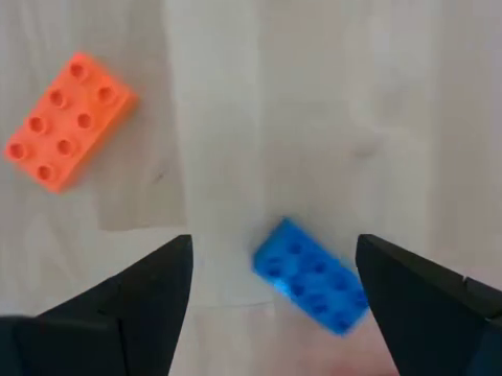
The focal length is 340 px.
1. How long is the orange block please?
0.063 metres
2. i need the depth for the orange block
0.162 metres
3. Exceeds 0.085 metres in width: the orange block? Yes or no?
no
